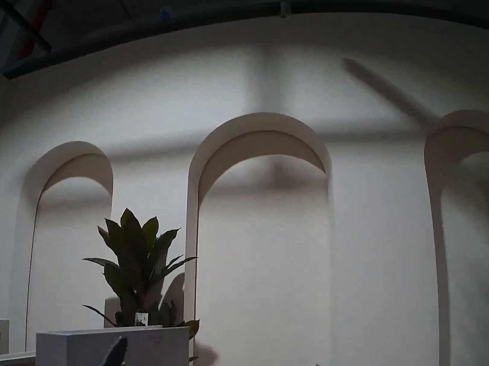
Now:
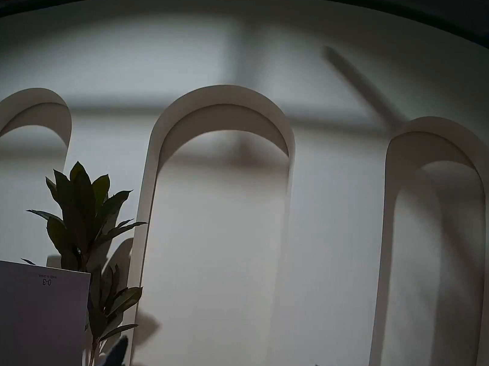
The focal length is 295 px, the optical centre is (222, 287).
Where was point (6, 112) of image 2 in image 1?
[47, 167]
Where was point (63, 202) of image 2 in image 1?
[117, 248]
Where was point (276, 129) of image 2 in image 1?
[309, 148]
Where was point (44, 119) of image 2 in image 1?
[85, 170]
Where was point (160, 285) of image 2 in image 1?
[217, 315]
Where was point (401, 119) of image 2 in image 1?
[432, 117]
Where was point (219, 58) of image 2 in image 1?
[242, 87]
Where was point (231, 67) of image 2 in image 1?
[256, 94]
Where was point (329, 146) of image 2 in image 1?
[365, 156]
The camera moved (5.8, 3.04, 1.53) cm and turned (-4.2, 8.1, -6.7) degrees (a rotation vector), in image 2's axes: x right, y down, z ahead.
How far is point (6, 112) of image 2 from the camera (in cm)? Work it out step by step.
Same point in image 1: (47, 167)
Lens distortion: too large to triangulate
Depth ≈ 175.8 cm
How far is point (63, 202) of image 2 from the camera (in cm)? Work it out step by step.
Same point in image 1: (117, 248)
Lens distortion: too large to triangulate
Depth ≈ 125.7 cm
